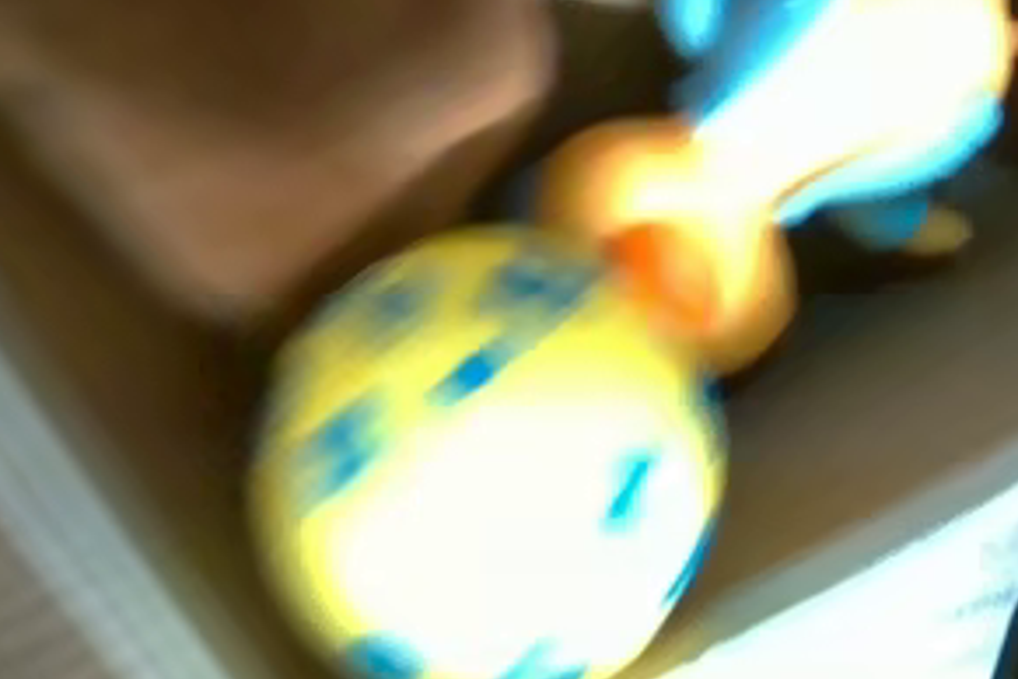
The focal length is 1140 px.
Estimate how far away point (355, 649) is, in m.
0.162
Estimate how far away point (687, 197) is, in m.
0.196
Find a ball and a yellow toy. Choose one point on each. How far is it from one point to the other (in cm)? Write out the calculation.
Ball: pixel (488, 474), depth ≈ 14.9 cm
Yellow toy: pixel (848, 36), depth ≈ 18.9 cm
Offset across the image ≈ 9.0 cm
Depth offset = 18.9 - 14.9 = 4.0 cm
Distance = √(offset across the image² + depth offset²) = √(9.0² + 4.0²) = 9.8 cm
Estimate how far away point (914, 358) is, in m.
0.196
